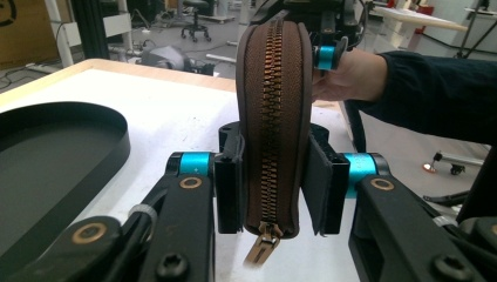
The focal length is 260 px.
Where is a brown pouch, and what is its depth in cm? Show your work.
Pixel: (274, 52)
Opposite edges: (245, 140), (306, 142)
Size in pixels = √((306 − 245)² + (142 − 140)²) = 61 px
Physical size ≈ 2.2 cm
Distance = focal length × physical size / size in pixels = 260 × 2.2 / 61 = 9.4 cm
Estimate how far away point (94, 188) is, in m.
0.240
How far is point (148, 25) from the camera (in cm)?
336.8
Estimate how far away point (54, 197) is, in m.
0.237
